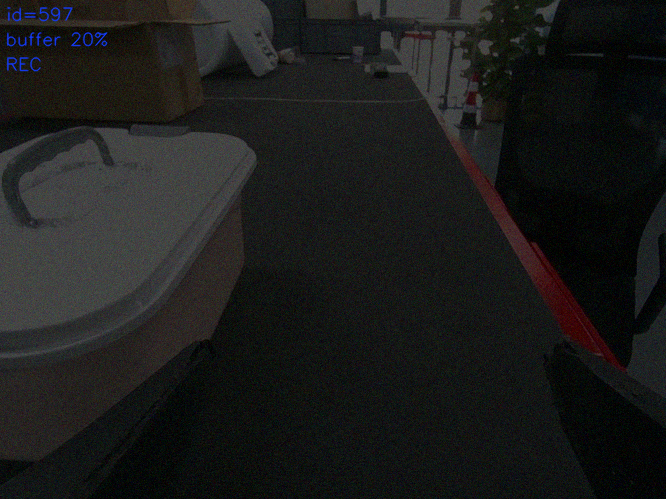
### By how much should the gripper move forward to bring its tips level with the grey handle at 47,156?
242 millimeters

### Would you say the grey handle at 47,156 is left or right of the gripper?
Left

